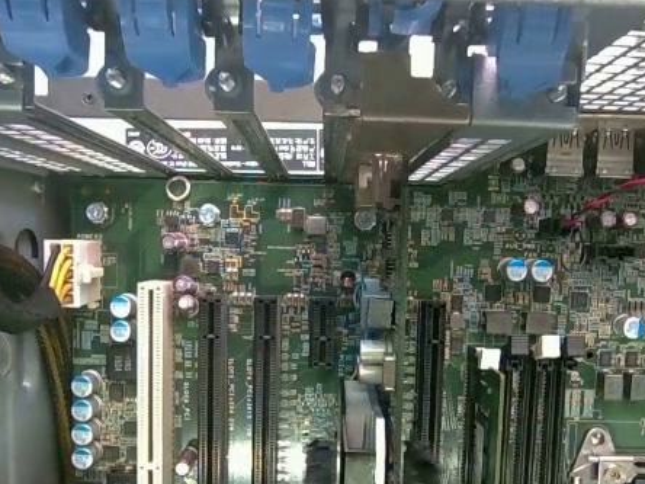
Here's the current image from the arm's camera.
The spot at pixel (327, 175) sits 21 centimeters from the camera.
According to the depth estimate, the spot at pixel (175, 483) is 21 centimeters from the camera.
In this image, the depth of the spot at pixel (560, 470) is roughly 21 centimeters.
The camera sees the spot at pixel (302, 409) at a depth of 21 centimeters.
